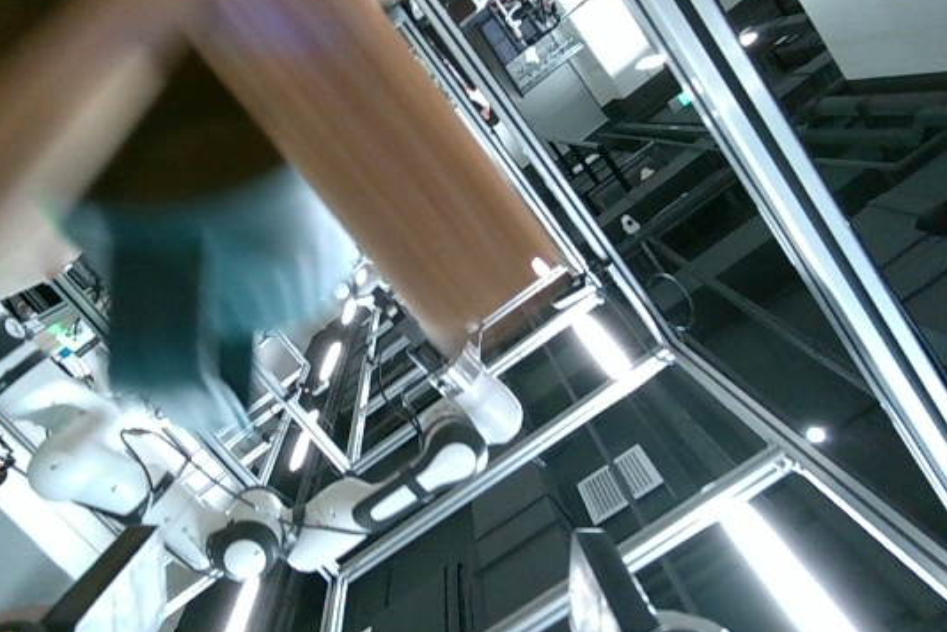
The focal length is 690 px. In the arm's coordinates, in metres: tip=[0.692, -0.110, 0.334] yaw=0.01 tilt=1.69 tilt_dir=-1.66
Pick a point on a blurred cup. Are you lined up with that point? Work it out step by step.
Blurred cup: pixel (197, 302)
Spot straight below the gripper: (183, 371)
Offset right in the image ≈ 0.014 m
Offset up in the image ≈ 0.001 m
Image right, in the arm's axes = (cos(yaw), sin(yaw)) = (cos(0.01), sin(0.01)) = (1.000, 0.010)
Image up, in the arm's axes = (-sin(yaw), cos(yaw)) = (-0.010, 1.000)
Move = offset right · image right + offset up · image up = 0.014 · (1.000, 0.010) + 0.001 · (-0.010, 1.000) = (0.014, 0.001) m
New position = tip + move = (0.692, -0.110) + (0.014, 0.001) = (0.706, -0.109) m
Distance to move = √(0.014² + 0.001²) = 0.014 m
Lined up (within 0.02 m)? 0.014 < 0.02, so yes
